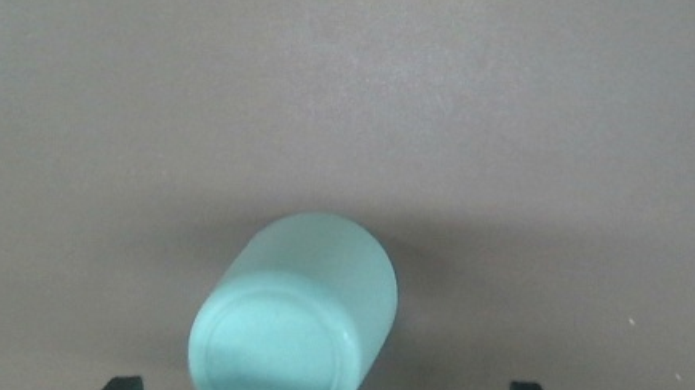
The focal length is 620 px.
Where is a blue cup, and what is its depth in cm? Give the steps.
Location: (289, 333)
Opposite edges: (222, 279), (364, 374)
Apparent size = √((364 - 222)² + (374 - 279)²) = 171 px
Actual size ≈ 5.5 cm
Distance = focal length × actual size / apparent size = 620 × 5.5 / 171 = 19.9 cm
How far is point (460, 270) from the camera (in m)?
0.27
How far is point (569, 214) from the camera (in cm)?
27.0
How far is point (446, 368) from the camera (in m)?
0.28
